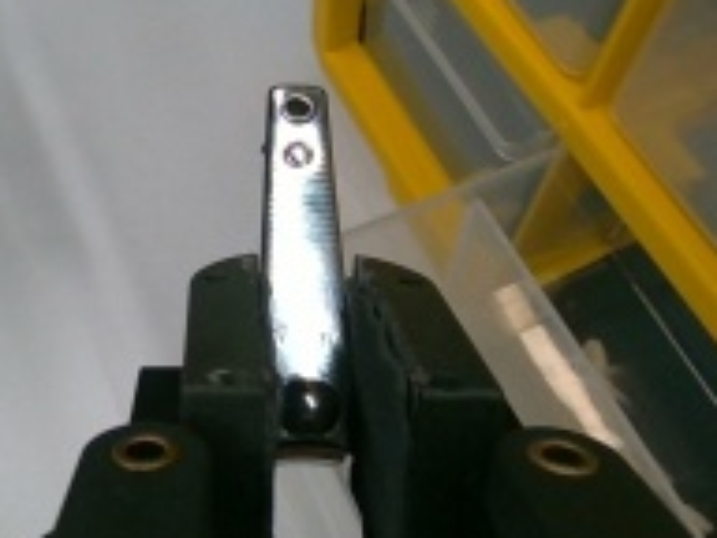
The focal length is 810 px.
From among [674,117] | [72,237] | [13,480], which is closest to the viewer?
[674,117]

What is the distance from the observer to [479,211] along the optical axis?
0.232m

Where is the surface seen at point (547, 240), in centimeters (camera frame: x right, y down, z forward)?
(6.3, -1.0, 29.4)

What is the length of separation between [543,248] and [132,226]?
0.525ft

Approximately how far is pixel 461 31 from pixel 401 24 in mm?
53

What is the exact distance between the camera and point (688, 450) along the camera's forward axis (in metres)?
0.291

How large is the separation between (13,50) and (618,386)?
0.297 metres

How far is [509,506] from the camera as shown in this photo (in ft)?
0.230

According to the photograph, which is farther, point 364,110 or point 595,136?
point 364,110

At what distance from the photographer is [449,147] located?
0.308 meters

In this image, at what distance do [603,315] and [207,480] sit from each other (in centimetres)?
26.3

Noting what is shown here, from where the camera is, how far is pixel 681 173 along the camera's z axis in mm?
205

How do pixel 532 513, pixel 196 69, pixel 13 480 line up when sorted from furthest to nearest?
pixel 196 69, pixel 13 480, pixel 532 513

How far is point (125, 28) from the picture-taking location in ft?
1.224

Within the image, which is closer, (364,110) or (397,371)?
(397,371)

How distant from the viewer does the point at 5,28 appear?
36.9cm

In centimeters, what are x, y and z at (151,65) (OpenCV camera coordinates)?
(-9.6, -9.4, 36.4)

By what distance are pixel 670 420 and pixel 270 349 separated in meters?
0.237

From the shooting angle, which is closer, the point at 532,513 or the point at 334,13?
the point at 532,513

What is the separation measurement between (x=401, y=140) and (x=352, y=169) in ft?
0.096

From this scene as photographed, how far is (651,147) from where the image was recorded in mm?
211

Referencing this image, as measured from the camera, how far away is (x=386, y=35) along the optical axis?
1.043 feet

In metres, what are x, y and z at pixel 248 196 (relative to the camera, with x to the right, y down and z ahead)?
(-0.047, -0.031, 0.338)
